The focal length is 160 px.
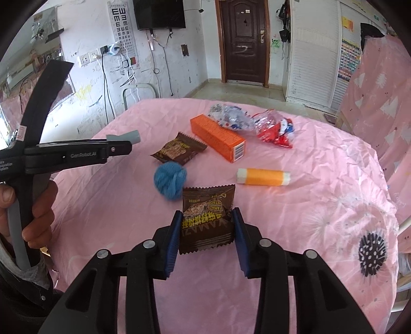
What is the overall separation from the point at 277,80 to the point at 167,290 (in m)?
3.13

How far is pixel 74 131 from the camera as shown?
0.76 meters

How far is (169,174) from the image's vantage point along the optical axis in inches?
5.56

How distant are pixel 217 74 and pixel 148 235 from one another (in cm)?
316.8

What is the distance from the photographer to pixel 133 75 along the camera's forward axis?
1090mm

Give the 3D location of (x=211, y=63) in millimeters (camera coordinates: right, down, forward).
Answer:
(96, -2092, 2430)

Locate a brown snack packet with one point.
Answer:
(207, 220)

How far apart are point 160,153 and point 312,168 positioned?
19.0 centimetres

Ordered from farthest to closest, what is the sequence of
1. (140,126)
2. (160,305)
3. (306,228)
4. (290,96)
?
(290,96) → (140,126) → (306,228) → (160,305)

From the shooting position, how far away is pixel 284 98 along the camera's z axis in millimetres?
2078

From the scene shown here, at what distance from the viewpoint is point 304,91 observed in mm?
1788

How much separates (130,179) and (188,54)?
2.42 metres

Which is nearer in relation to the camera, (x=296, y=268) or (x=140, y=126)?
(x=296, y=268)

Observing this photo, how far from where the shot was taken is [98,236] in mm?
129

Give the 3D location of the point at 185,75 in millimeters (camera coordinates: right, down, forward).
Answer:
(-303, -1411, 1904)

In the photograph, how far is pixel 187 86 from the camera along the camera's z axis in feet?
6.68

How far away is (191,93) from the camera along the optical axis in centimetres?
221.2

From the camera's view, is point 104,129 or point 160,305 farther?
point 104,129
